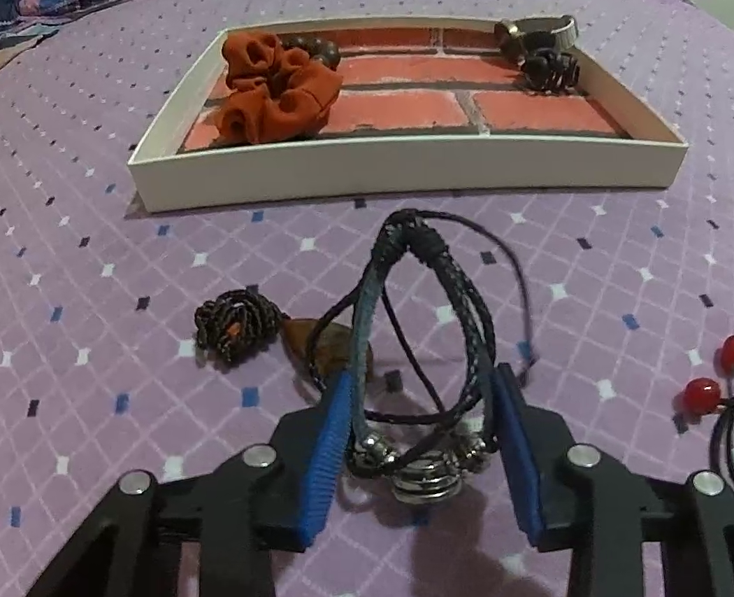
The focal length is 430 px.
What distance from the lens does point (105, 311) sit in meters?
0.175

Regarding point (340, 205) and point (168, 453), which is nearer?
point (168, 453)

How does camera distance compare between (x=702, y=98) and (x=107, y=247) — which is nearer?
(x=107, y=247)

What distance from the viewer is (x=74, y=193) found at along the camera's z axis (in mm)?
236

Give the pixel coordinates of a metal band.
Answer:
(537, 31)

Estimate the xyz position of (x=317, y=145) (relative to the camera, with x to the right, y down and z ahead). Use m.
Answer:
(-0.024, -0.071, 0.194)

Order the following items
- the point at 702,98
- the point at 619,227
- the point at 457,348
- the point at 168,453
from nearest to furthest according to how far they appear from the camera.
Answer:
the point at 168,453 < the point at 457,348 < the point at 619,227 < the point at 702,98

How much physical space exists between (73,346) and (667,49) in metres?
0.729

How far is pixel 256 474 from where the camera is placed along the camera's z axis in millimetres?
74

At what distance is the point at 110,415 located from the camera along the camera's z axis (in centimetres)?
14.3

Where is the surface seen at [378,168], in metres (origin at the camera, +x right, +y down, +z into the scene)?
(0.005, -0.064, 0.207)

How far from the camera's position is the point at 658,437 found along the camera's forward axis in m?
0.128

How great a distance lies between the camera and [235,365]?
0.158 m

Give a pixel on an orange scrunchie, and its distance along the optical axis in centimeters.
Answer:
[272,90], 25.8 centimeters

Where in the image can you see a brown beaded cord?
(231, 325)

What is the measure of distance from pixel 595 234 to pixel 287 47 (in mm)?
314

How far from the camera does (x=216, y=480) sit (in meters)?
0.072

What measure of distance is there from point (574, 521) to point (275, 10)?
61.2 cm

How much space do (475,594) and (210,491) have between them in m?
0.089

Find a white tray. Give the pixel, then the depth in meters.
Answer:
(403,167), 0.207 meters

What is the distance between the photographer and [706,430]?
126 millimetres
